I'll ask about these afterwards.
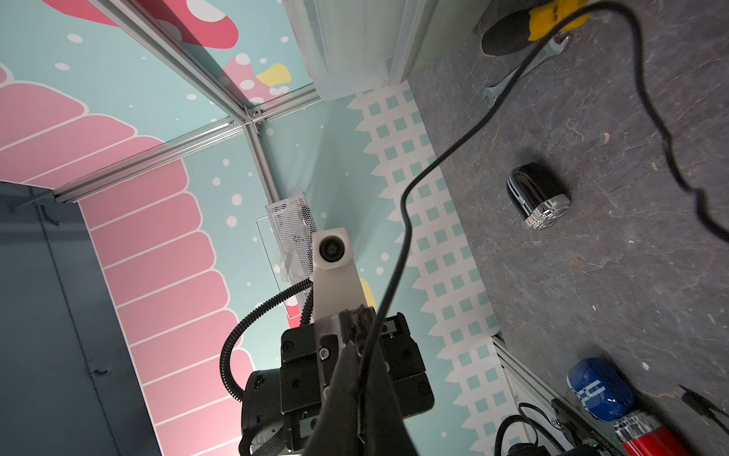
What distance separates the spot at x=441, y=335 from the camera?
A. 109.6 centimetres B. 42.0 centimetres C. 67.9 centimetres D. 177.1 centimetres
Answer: C
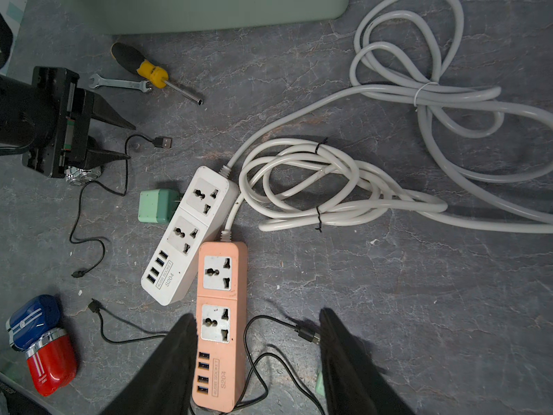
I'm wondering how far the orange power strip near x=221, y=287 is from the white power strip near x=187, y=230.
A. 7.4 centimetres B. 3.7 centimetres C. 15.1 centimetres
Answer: A
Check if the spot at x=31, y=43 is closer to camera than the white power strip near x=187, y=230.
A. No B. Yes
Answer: A
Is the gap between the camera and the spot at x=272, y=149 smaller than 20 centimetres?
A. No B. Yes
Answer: A
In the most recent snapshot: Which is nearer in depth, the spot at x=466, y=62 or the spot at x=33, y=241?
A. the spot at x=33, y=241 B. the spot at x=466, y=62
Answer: B
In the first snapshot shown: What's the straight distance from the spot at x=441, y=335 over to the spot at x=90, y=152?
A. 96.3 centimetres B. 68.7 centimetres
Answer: A
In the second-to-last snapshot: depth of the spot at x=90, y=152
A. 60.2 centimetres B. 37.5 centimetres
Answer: A
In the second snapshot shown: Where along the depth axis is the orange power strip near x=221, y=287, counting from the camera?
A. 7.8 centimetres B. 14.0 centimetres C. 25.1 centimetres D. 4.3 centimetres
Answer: C
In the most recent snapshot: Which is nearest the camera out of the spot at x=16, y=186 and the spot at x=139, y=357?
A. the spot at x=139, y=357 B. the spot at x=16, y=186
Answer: A
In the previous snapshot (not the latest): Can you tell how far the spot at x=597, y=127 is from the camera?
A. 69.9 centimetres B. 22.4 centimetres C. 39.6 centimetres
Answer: B
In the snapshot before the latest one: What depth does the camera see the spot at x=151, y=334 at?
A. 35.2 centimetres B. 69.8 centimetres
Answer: B
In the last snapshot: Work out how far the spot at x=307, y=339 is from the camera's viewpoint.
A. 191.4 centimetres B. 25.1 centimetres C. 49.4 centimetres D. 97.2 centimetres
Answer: B
